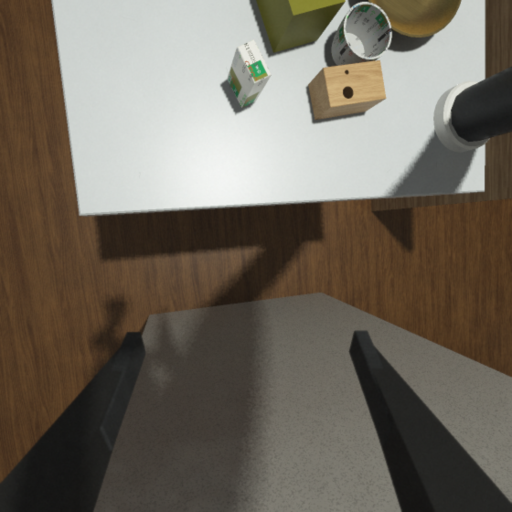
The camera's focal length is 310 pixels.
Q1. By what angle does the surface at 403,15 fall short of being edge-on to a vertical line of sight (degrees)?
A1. 90 deg

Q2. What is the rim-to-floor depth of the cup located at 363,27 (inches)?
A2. 1.6 in

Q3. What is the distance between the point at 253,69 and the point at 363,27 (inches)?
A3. 7.2 in

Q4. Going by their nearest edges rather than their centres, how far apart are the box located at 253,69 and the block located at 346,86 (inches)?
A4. 2.8 in

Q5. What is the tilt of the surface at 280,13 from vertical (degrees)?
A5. 0 deg

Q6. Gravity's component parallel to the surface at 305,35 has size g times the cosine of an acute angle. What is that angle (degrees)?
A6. 0 deg

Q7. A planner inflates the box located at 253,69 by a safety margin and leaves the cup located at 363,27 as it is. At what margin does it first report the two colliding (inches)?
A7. 4.3 in

